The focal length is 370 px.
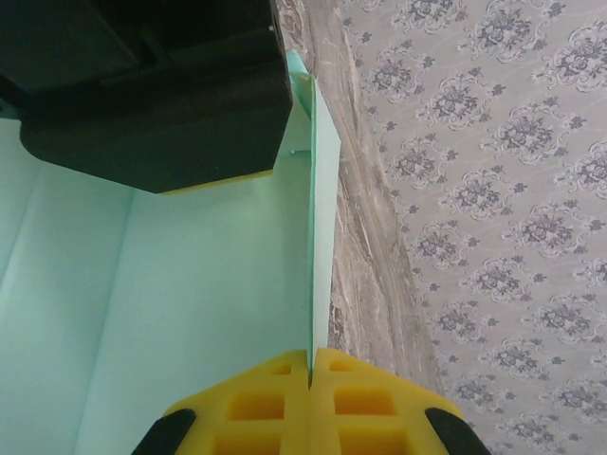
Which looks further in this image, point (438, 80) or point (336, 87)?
point (438, 80)

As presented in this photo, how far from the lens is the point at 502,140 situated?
43.1 cm

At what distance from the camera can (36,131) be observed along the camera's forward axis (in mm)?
80

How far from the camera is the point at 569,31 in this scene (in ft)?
1.223

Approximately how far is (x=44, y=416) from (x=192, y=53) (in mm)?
145

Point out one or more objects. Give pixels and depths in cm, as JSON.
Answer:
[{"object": "paper box", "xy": [190, 303], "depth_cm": 15.3}]

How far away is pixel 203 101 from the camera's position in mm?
77

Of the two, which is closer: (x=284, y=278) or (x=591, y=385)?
(x=284, y=278)

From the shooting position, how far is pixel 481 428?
554 millimetres

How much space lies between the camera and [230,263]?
154 mm

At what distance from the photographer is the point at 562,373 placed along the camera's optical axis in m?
0.473

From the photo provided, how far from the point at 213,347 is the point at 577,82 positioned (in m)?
0.443

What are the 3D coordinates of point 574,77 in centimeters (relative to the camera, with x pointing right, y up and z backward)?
(28.0, 15.7, -38.2)

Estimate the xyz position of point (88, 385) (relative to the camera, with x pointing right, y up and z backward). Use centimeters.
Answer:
(-9.0, -6.6, -15.3)

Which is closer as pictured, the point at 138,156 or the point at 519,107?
the point at 138,156

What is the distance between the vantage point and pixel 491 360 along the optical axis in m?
0.514

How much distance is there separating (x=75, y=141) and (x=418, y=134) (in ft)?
1.483

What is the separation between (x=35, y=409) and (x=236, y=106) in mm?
135
